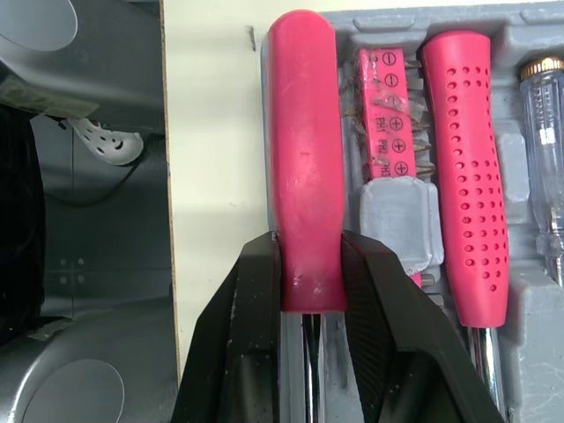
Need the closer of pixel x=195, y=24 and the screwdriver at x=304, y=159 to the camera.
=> The screwdriver at x=304, y=159
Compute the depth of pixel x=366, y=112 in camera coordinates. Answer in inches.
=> 4.7 inches
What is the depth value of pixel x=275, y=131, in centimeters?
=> 9.4 centimeters
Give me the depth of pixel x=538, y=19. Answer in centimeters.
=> 11.5 centimeters
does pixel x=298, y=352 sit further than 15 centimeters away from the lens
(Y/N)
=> N
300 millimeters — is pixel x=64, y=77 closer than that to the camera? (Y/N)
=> Y
